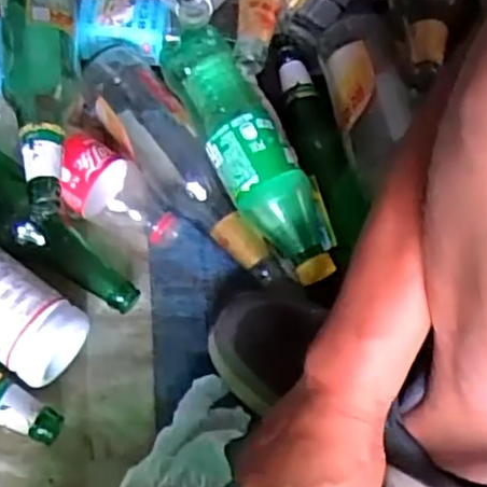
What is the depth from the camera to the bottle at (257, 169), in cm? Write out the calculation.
Opposite edges: (180, 31), (324, 280)
Actual size across the line of sight ≈ 24.2 cm
Size in pixels = sqrt((324 - 180)^2 + (280 - 31)^2) = 288 px
Focal length ≈ 730 px
Distance from the camera = focal length * actual size / size in pixels = 730 * 24.2 / 288 = 61.3 cm
